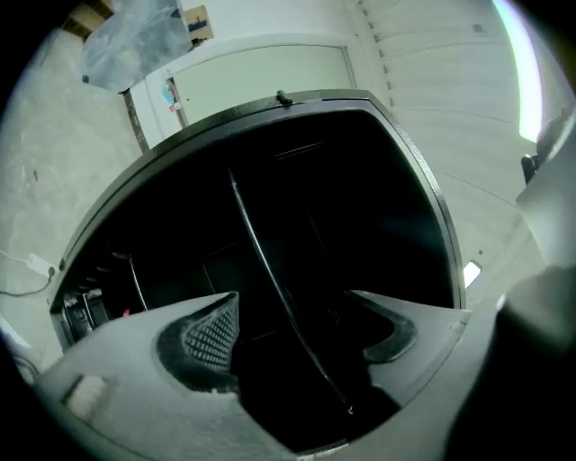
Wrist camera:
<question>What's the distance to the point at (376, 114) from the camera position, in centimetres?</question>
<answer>10.3 centimetres</answer>
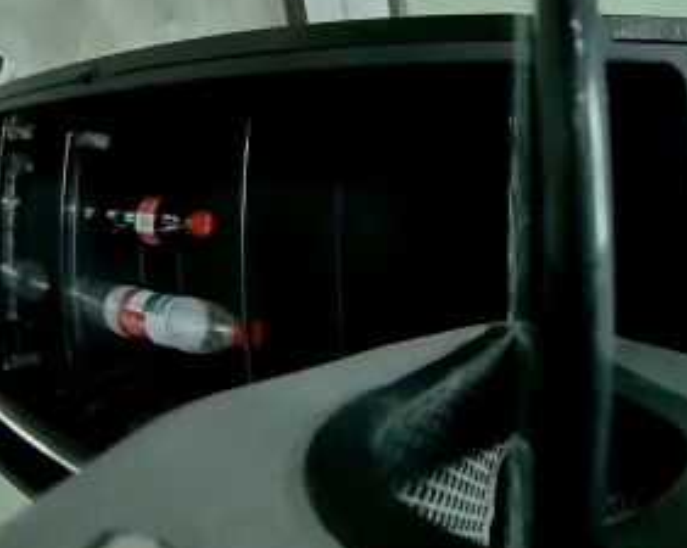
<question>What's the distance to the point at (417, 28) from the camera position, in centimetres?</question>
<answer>20.1 centimetres</answer>
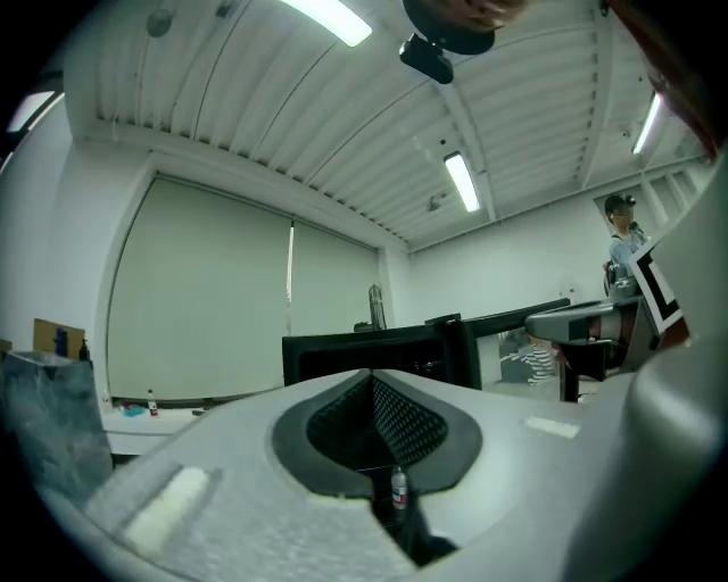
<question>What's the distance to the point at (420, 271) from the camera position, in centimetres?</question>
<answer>360.5 centimetres</answer>
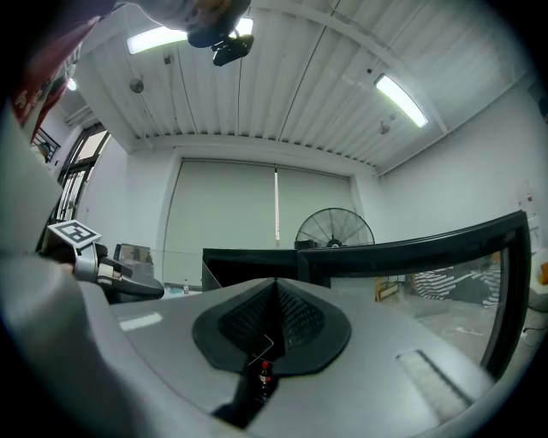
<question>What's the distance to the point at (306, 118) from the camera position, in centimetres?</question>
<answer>164.4 centimetres</answer>
